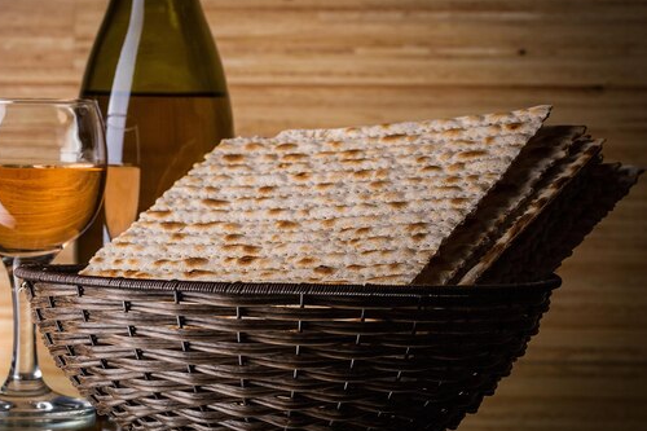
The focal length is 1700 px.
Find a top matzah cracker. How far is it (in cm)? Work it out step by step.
Position in the image: (324, 203)
Opposite edges: (91, 262), (541, 122)
Apparent span = sqrt((541 - 91)^2 + (262 - 122)^2) = 471 px
Actual span: about 23.1 cm
Distance = focal length * actual span / apparent span = 1700 * 23.1 / 471 = 83.4 cm
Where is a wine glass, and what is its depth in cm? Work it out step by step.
Position in the image: (27, 223)
Opposite edges: (25, 425), (27, 101)
Apparent span = sqrt((27 - 25)^2 + (425 - 101)^2) = 324 px
Actual span: about 17.5 cm
Distance = focal length * actual span / apparent span = 1700 * 17.5 / 324 = 91.8 cm
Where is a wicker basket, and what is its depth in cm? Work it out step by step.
Position in the image: (285, 356)
Opposite edges: (48, 348), (514, 360)
Apparent span = sqrt((514 - 48)^2 + (360 - 348)^2) = 466 px
Actual span: about 21.0 cm
Distance = focal length * actual span / apparent span = 1700 * 21.0 / 466 = 76.6 cm
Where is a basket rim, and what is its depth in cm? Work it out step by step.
Position in the image: (274, 287)
Opposite edges: (14, 272), (554, 287)
Apparent span = sqrt((554 - 14)^2 + (287 - 272)^2) = 540 px
Actual span: about 24.5 cm
Distance = focal length * actual span / apparent span = 1700 * 24.5 / 540 = 77.1 cm
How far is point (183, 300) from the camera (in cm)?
75.2
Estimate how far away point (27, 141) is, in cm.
91.2
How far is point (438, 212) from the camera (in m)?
0.800
